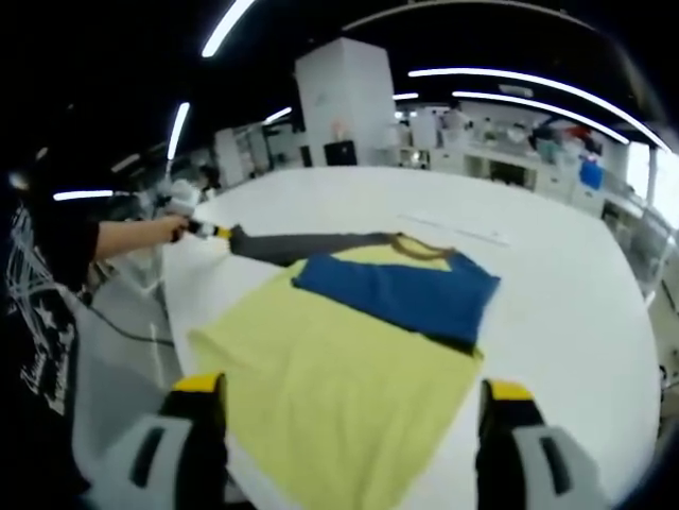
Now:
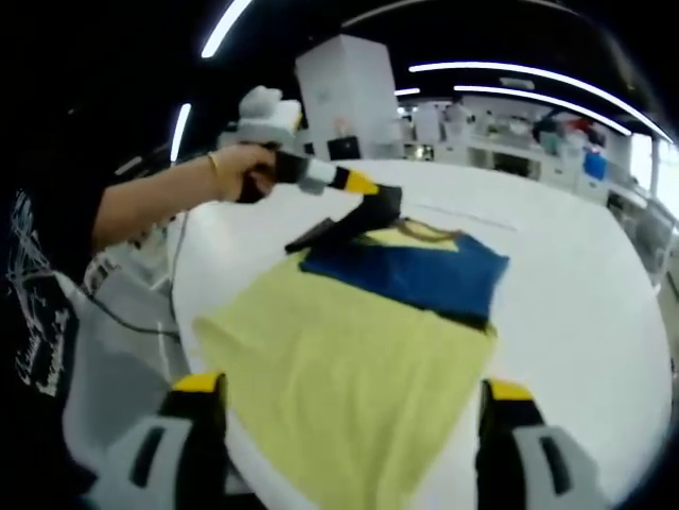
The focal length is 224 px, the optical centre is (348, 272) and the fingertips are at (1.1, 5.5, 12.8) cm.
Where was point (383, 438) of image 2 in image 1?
[369, 453]
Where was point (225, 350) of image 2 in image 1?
[218, 362]
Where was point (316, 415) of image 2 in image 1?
[306, 430]
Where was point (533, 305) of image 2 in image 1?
[521, 327]
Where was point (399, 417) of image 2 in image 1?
[385, 434]
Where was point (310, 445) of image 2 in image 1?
[300, 457]
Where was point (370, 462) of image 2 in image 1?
[356, 475]
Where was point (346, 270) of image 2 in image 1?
[337, 288]
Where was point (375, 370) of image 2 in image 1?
[363, 389]
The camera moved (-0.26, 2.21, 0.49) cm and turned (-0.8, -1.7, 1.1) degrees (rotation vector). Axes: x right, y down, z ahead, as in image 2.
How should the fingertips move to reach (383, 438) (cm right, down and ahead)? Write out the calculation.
In image 1: (369, 453)
Lens distortion: too large to triangulate
Depth by eye ≈ 14.5 cm
Right of the camera ≈ 2.9 cm
Down from the camera ≈ 13.6 cm
Offset = (right, down, depth) − fingertips = (2.9, 13.6, 14.5) − (1.1, 5.5, 12.8) = (1.8, 8.1, 1.7) cm
Would closing now pinch that exact spot? no
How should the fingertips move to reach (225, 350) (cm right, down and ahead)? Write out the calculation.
In image 1: (218, 362)
Lens distortion: too large to triangulate
Depth by eye ≈ 24.9 cm
Right of the camera ≈ -16.2 cm
Down from the camera ≈ 10.2 cm
Offset = (right, down, depth) − fingertips = (-16.2, 10.2, 24.9) − (1.1, 5.5, 12.8) = (-17.3, 4.7, 12.1) cm
Would closing now pinch that exact spot? no
